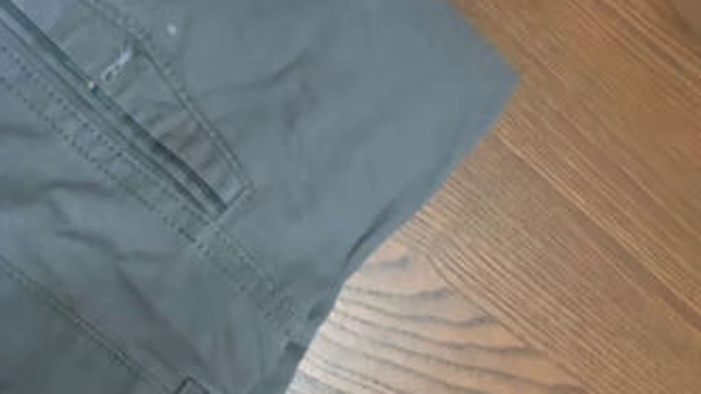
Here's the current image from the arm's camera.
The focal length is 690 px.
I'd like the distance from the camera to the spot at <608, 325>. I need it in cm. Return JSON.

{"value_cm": 41.4}

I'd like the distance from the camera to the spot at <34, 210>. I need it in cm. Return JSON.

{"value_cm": 24.1}

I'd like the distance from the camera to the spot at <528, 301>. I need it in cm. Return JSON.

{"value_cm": 39.3}

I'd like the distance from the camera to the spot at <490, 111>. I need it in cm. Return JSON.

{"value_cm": 30.7}

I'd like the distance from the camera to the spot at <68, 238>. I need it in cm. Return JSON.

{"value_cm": 24.4}

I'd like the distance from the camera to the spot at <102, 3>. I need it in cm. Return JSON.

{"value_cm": 25.2}

